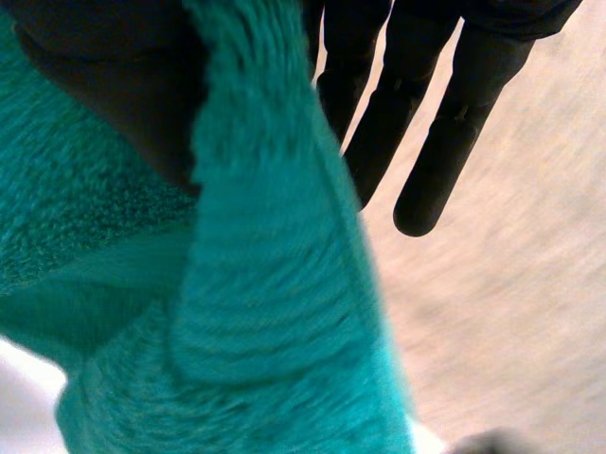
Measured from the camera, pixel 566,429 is 52.5 centimetres away.
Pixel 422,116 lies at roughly 54.7 centimetres from the camera.
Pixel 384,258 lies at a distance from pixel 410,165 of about 14.5 centimetres.
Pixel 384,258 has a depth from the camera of 57.1 centimetres.
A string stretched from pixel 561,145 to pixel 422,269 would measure 25.4 centimetres.
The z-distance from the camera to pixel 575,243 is 51.0 centimetres.
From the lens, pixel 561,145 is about 50.7 centimetres away.
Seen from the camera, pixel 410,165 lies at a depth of 55.6 centimetres.
